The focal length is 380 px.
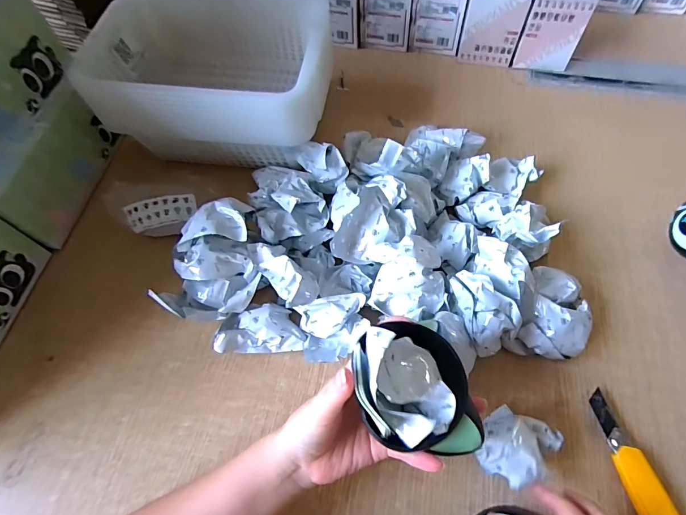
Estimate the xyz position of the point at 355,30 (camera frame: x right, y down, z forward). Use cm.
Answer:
(2.4, -37.8, 65.2)

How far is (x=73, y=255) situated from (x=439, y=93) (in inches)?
22.61

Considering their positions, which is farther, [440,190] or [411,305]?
[440,190]

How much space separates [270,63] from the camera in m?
0.554

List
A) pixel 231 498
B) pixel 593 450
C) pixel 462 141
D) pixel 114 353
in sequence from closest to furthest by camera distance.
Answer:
pixel 231 498 < pixel 593 450 < pixel 114 353 < pixel 462 141

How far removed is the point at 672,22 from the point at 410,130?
602mm

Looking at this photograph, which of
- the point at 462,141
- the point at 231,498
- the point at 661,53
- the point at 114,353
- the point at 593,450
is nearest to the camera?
the point at 231,498

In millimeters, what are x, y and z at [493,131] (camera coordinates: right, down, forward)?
(227, -188, 563)

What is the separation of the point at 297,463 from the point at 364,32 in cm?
65.2

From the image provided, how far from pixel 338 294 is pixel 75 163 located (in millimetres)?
380

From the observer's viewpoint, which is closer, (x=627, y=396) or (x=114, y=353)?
(x=627, y=396)

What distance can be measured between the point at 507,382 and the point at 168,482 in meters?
0.354

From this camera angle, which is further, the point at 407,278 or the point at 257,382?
the point at 257,382

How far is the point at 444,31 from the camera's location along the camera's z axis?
62.6 centimetres

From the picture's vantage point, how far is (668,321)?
40.5 cm

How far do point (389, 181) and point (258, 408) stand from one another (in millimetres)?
282

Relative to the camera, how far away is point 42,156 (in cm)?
46.9

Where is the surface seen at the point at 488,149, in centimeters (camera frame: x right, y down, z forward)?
(21.4, -15.7, 54.9)

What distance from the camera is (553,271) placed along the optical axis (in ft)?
1.319

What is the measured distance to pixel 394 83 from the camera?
0.639 metres

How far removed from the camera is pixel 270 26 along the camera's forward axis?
1.736 ft

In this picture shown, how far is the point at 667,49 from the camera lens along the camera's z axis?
72.7 cm

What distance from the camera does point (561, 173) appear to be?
1.712ft
